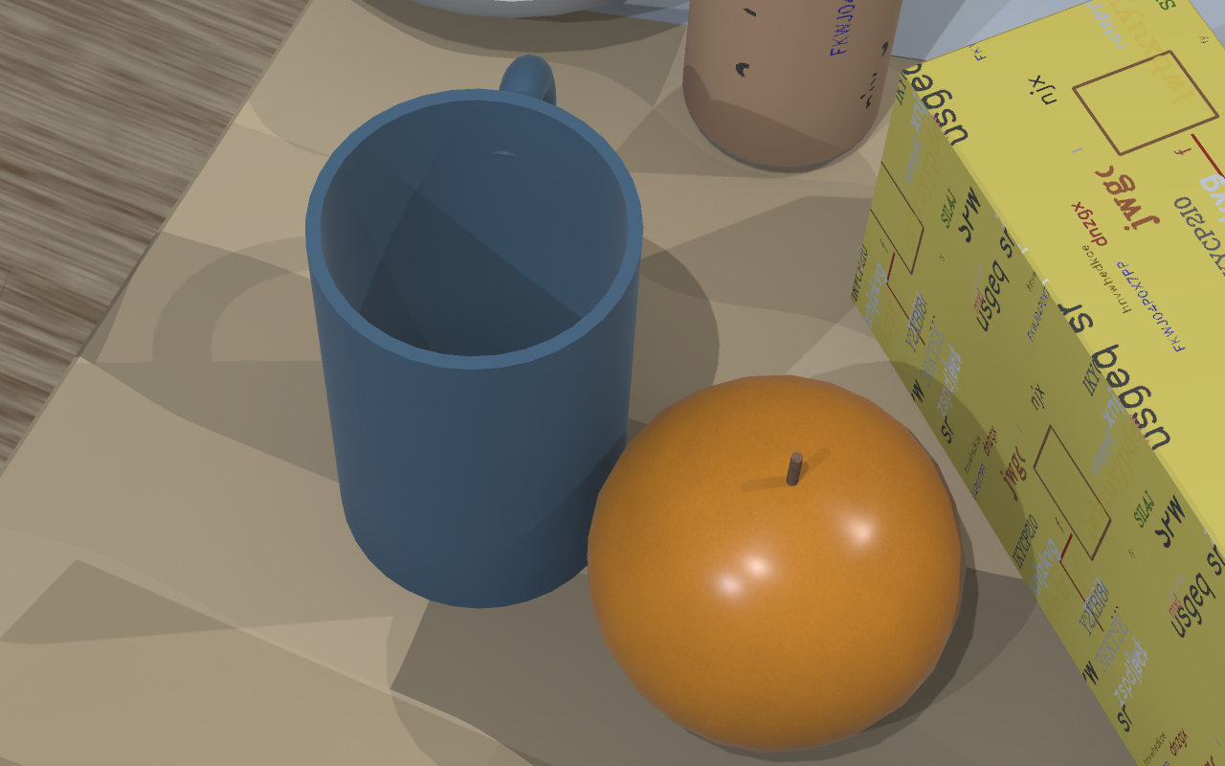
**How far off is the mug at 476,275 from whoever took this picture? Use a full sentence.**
The mug at 476,275 has a depth from the camera of 0.56 metres.

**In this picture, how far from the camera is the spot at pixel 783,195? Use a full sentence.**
The estimated depth of the spot at pixel 783,195 from the camera is 0.62 metres.

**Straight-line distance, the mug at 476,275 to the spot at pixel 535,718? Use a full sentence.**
Taking depth into account, the mug at 476,275 and the spot at pixel 535,718 are 0.10 metres apart.

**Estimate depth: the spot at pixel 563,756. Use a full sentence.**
The camera depth at the spot at pixel 563,756 is 0.54 metres.

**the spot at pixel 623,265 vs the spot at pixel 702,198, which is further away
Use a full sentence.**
Comparing the spot at pixel 702,198 and the spot at pixel 623,265, the more distant object is the spot at pixel 702,198.

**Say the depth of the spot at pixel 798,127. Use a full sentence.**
Relative to the camera, the spot at pixel 798,127 sits at a depth of 0.61 metres.

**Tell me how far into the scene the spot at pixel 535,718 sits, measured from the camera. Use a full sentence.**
The camera's distance to the spot at pixel 535,718 comes out to 0.55 metres.

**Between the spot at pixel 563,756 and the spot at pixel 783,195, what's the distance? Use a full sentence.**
The vector from the spot at pixel 563,756 to the spot at pixel 783,195 has a length of 0.17 metres.

